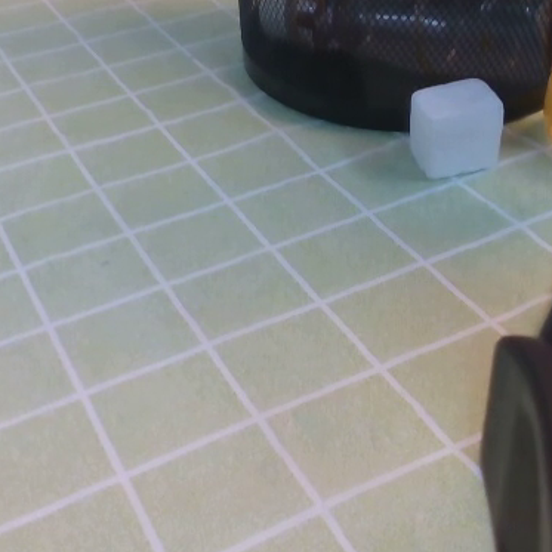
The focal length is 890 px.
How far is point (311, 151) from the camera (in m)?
0.423
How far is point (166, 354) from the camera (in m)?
0.322
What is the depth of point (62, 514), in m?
0.271
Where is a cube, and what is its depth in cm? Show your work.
Position in the image: (456, 119)
Edge pixels: (409, 137), (502, 119)
Size in pixels = √((502 - 409)² + (137 - 119)²) = 95 px
True size ≈ 3.9 cm
Distance = focal length · true size / size in pixels = 890 · 3.9 / 95 = 36.5 cm
